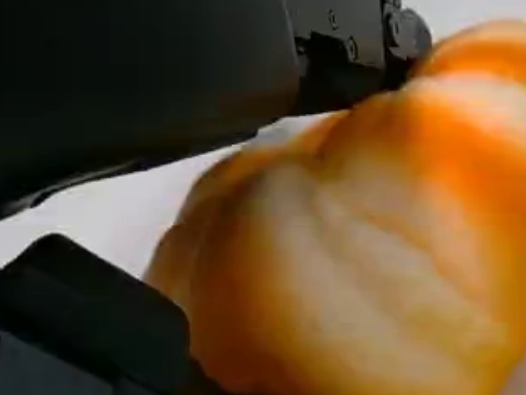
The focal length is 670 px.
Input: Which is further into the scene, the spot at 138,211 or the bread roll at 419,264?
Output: The spot at 138,211
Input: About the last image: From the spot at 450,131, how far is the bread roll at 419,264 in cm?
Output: Roughly 2.3 cm
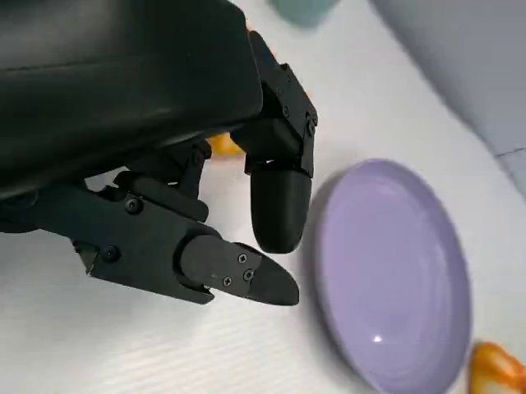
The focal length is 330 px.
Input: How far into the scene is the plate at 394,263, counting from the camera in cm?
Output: Roughly 30.0 cm
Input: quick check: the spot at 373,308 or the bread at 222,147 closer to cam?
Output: The bread at 222,147
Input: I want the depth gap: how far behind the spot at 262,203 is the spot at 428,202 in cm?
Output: Roughly 19.4 cm
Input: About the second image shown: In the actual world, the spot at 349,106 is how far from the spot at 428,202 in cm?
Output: Roughly 12.8 cm
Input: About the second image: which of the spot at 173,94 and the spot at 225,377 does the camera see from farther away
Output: The spot at 225,377
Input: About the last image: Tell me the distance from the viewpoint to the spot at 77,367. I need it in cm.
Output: Roughly 15.5 cm
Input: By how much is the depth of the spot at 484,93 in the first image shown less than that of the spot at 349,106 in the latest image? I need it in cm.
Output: 21.2 cm
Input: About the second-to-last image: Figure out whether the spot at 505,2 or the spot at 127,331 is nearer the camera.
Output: The spot at 127,331
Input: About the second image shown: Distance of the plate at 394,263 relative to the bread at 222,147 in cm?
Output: Roughly 19.4 cm
